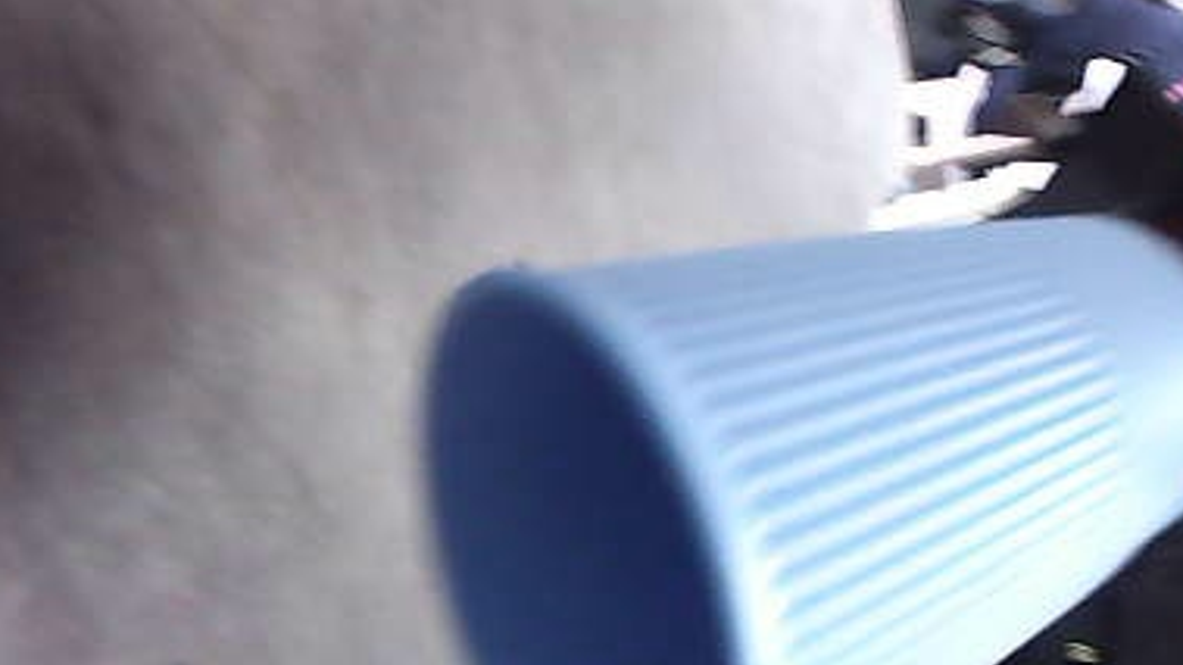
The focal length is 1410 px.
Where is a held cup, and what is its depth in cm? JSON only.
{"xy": [813, 526], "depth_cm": 14.1}
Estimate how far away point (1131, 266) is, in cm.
21.0
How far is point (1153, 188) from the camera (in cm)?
27.7
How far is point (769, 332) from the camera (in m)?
0.15
